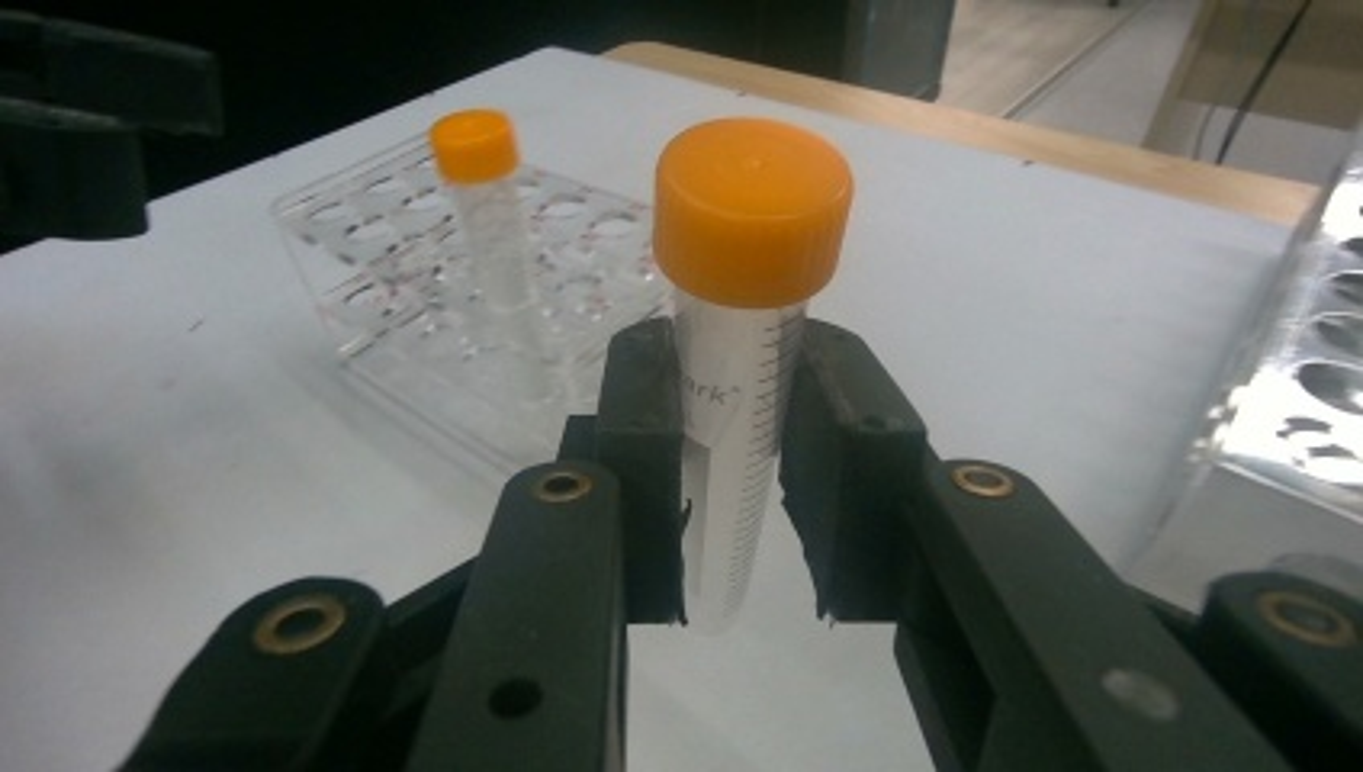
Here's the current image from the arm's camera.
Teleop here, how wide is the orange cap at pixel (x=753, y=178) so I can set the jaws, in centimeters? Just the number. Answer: 1.8
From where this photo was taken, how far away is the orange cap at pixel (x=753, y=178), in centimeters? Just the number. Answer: 6.6
